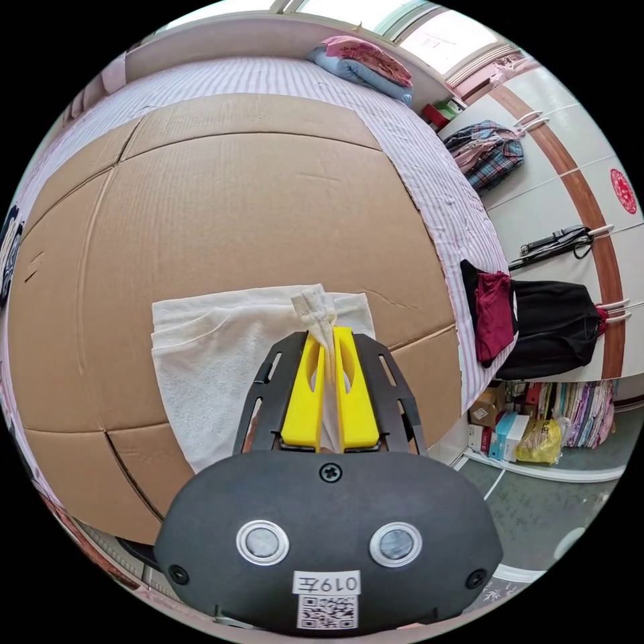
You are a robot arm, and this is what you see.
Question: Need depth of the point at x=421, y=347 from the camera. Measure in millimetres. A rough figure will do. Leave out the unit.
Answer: 407

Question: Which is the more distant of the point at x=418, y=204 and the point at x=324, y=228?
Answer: point at x=418, y=204

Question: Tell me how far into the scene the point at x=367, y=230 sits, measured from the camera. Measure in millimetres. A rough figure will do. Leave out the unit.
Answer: 368

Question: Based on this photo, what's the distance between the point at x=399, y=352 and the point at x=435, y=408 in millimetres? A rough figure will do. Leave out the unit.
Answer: 214

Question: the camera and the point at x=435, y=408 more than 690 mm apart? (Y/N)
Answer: N.

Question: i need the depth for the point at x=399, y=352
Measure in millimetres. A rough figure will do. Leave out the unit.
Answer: 378

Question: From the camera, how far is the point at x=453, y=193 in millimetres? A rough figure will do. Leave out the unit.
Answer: 666

